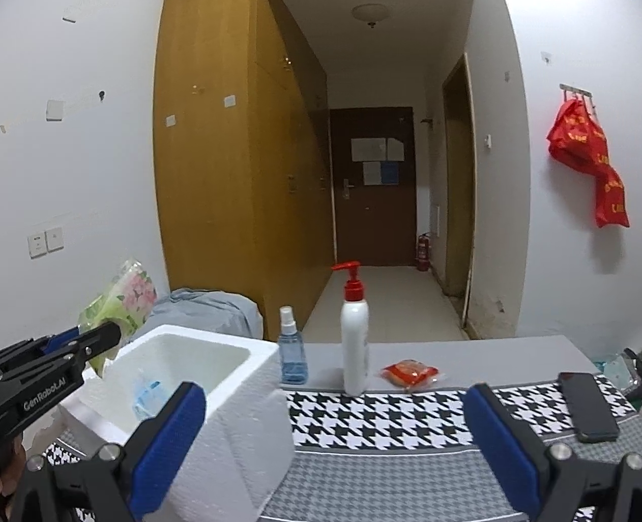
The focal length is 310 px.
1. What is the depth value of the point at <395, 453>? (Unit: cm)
32.0 centimeters
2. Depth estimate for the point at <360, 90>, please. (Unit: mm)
3545 millimeters
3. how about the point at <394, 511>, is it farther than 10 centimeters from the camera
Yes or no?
Yes
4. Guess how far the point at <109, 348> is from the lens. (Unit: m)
0.186 meters
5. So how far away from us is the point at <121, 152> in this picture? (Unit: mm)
1242 millimeters
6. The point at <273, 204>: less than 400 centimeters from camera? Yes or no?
Yes
